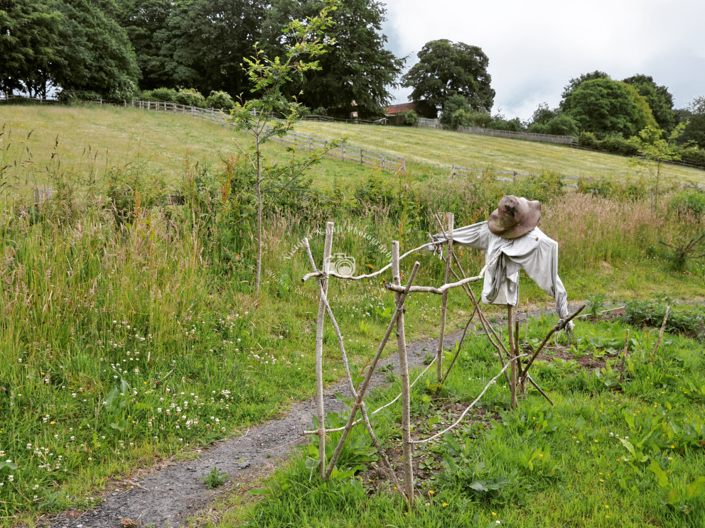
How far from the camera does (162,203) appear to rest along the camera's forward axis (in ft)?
22.7

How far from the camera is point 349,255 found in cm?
789

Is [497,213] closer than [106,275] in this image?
Yes

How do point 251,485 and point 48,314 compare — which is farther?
point 48,314

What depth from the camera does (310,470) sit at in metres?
2.87

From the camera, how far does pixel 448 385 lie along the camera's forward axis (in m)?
4.32

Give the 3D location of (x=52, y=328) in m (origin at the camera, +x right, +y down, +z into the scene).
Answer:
(-2.84, 0.61, 4.05)

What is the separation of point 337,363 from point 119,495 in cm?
274

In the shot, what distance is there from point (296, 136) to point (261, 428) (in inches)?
972

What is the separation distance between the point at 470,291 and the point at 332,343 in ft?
7.67

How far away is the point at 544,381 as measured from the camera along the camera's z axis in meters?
4.49

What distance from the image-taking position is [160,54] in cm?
4939

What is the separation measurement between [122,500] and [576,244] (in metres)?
9.59

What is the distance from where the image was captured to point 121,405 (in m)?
3.62

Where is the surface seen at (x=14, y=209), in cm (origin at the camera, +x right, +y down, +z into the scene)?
(-399, -64, 504)

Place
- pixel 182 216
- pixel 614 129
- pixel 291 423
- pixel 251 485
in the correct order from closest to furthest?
pixel 251 485 → pixel 291 423 → pixel 182 216 → pixel 614 129

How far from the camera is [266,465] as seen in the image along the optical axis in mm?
3353

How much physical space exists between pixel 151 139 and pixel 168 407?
21490 millimetres

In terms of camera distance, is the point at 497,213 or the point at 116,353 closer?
the point at 497,213

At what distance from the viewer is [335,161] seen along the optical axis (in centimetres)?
2372

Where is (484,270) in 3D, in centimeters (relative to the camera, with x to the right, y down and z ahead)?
(103, 5, 349)

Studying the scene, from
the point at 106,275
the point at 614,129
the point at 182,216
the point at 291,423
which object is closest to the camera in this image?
the point at 291,423

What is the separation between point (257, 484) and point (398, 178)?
7.84 metres
